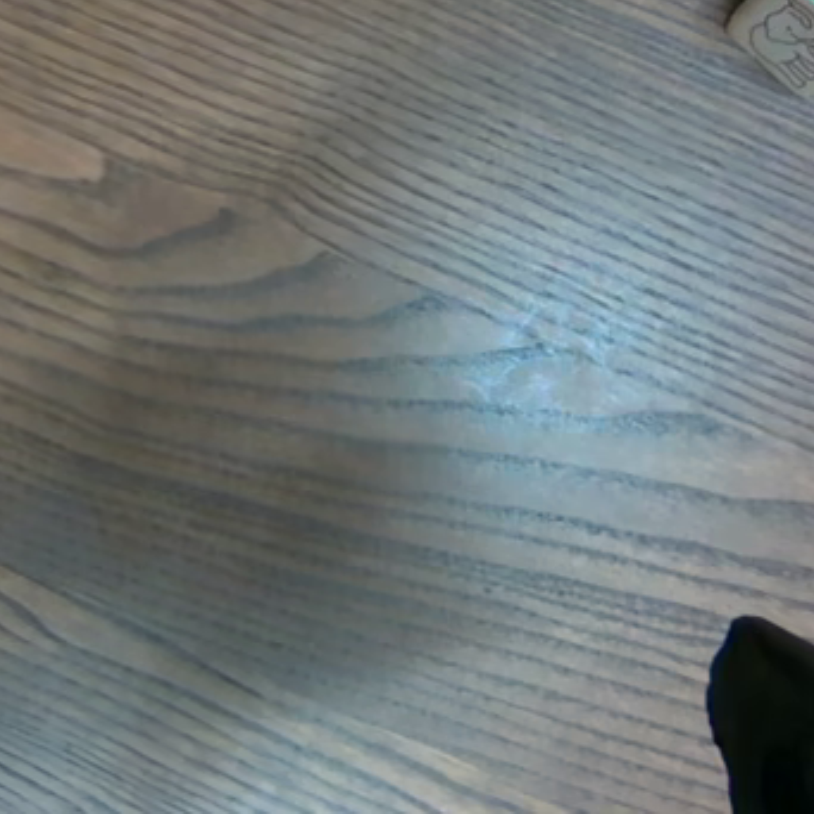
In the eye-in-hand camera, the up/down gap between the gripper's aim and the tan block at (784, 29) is 6.8 cm up.
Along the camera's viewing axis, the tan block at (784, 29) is 19.2 cm out.
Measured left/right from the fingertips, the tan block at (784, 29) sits 12.2 cm right.
